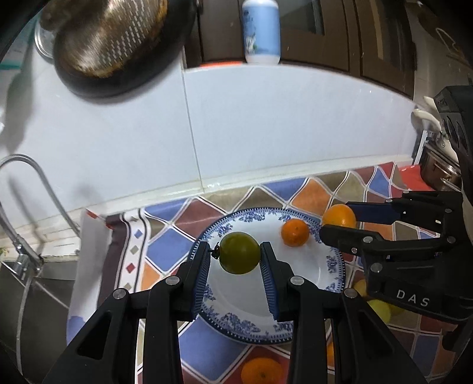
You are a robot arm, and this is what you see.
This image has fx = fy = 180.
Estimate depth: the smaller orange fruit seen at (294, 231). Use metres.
0.242 metres
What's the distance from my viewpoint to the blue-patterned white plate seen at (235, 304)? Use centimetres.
19.4 centimetres
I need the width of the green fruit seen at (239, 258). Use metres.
0.024 metres
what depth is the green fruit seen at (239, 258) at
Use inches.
4.0 inches
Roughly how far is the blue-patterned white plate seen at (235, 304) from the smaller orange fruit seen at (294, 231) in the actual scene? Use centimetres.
12.7 centimetres
